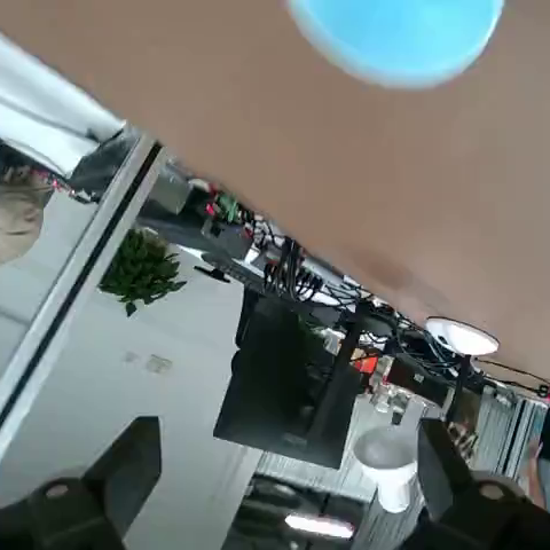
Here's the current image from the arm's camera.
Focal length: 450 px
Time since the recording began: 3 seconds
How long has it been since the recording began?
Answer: It has been 3 seconds since the recording began.
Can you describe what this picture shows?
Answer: A tilted view from a gripper shows a brown tabletop with a light blue rounded object, a tangle of black cables, a dark monitor, a green plant and a pale wall, with two dark gripper fingers at the bottom.
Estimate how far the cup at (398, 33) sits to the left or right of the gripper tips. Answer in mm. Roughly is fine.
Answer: right by 48 millimetres
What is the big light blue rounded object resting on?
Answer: It is on the brown tabletop.
